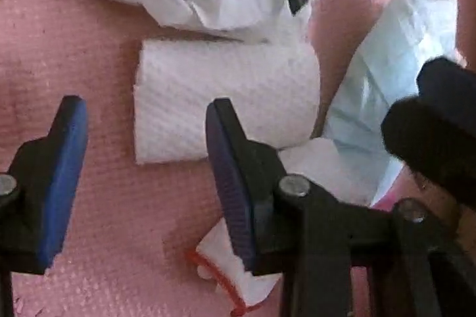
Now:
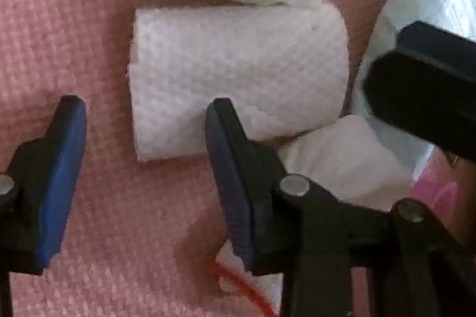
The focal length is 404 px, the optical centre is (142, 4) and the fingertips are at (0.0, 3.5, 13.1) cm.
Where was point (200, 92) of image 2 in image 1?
[190, 111]
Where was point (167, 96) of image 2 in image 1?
[162, 113]
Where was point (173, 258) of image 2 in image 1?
[161, 245]
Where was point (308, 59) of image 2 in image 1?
[283, 88]
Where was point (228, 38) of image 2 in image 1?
[217, 68]
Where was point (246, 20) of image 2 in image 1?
[233, 53]
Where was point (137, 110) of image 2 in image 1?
[138, 122]
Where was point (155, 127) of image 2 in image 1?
[151, 137]
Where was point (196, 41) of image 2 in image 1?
[190, 69]
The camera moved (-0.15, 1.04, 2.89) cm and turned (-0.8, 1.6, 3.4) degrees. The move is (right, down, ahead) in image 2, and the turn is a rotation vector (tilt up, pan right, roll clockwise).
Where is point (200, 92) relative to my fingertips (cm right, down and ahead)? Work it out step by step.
In image 1: (190, 111)
Lens distortion: small
With the camera's turn undone = (190, 111) rotated by (0.8, -1.6, -3.4) degrees = (184, 102)
Parallax in x = 184 - 200 = -16 px
Pixels from centre = 184 - 142 = 42 px
Depth = (focal length * move right - pixels from centre * move ahead) / parallax = (404 * (-0.15) - 42 * 2.89) / (-16) = (-60.6 - 121.38) / (-16) = -181.98 / (-16) = 11.4 cm
Right of the camera = (x - centre x) * depth / focal length = (200 - 142) * 11.4 / 404 = 1.6 cm
Down from the camera = (y - centre y) * depth / focal length = (92 - 4) * 11.4 / 404 = 2.5 cm
From the fingertips = (right, down, depth) - fingertips = (1.6, 2.5, 11.4) - (0.0, 3.5, 13.1) = (1.6, -1.0, -1.7) cm
If I closed now, would that point be between the fingertips? maybe
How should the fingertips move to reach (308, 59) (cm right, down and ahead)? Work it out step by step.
In image 1: (283, 88)
Lens distortion: large, but it mostly cancels out here
With the camera's turn undone = (283, 88) rotated by (0.8, -1.6, -3.4) degrees = (275, 73)
Parallax in x = 275 - 308 = -33 px
Pixels from centre = 275 - 142 = 133 px
Depth = (focal length * move right - pixels from centre * move ahead) / parallax = (404 * (-0.15) - 133 * 2.89) / (-33) = (-60.6 - 384.37) / (-33) = -444.97 / (-33) = 13.5 cm
Right of the camera: about 5.9 cm
Down from the camera: about 2.0 cm
From the fingertips = (right, down, depth) - fingertips = (5.9, 2.0, 13.5) - (0.0, 3.5, 13.1) = (5.9, -1.5, 0.4) cm
If I closed now, would that point be between the fingertips? no
